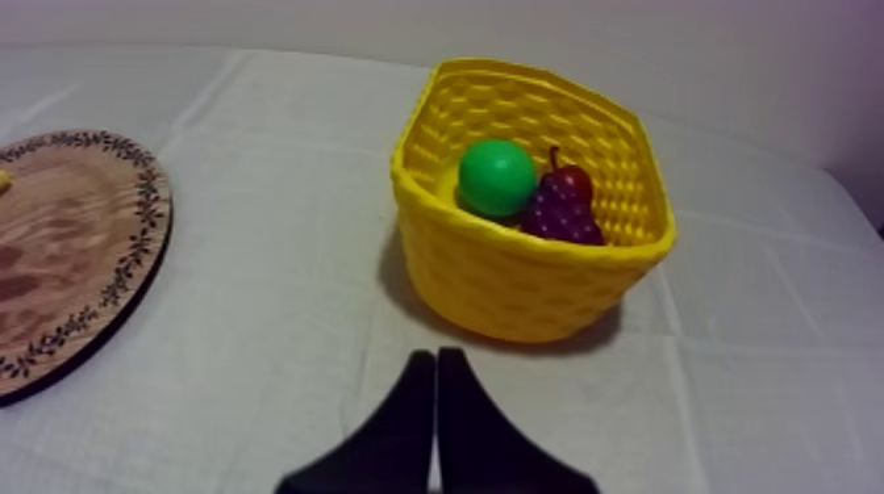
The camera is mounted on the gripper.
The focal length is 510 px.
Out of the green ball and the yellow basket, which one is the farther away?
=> green ball
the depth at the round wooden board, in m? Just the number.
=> 0.342
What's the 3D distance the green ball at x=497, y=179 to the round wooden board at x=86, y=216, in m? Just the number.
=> 0.344
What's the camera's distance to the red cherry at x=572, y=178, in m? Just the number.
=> 0.423
